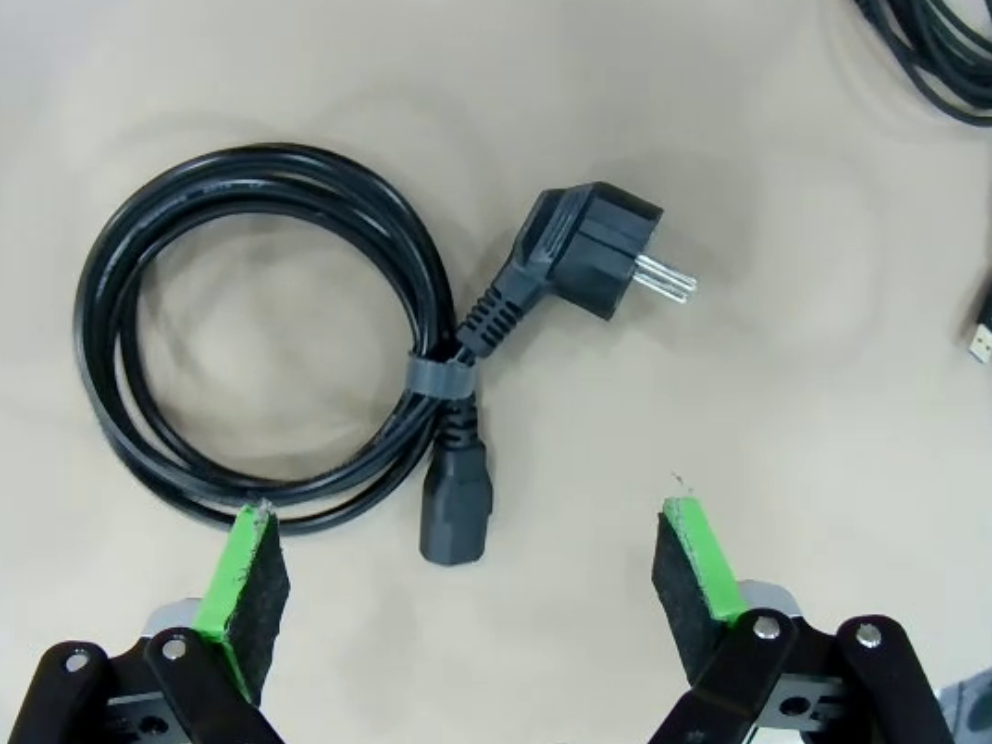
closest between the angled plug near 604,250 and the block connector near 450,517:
The angled plug
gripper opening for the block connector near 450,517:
2 cm
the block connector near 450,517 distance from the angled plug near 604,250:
10 cm
